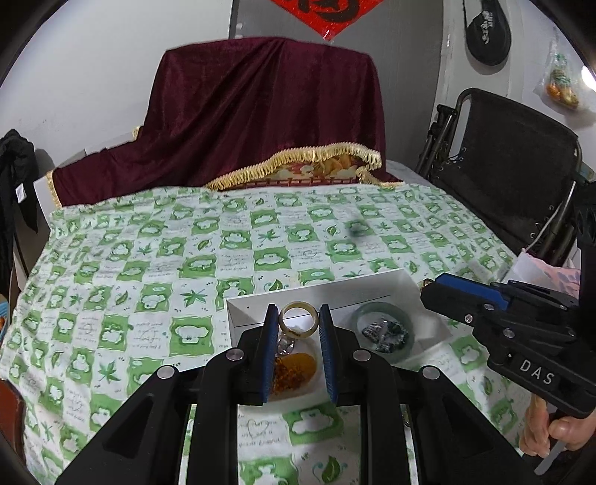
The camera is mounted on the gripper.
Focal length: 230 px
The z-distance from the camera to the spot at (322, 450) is 0.128 metres.
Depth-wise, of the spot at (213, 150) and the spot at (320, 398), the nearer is the spot at (320, 398).
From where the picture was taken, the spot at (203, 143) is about 0.339 metres away.
